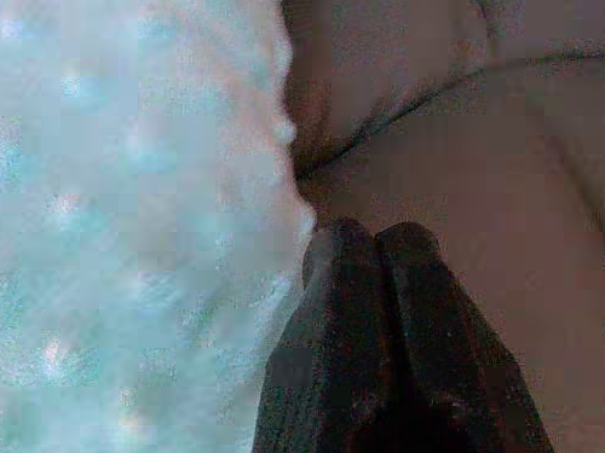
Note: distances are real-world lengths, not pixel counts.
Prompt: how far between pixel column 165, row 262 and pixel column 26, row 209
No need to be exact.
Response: 3 cm.

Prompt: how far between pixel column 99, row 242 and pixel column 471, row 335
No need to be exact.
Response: 7 cm.

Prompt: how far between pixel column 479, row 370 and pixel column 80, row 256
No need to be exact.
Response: 7 cm.

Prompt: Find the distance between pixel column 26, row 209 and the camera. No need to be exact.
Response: 9 cm.

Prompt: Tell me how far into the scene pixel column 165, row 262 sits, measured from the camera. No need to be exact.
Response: 10 cm.

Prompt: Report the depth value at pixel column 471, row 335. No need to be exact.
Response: 6 cm.

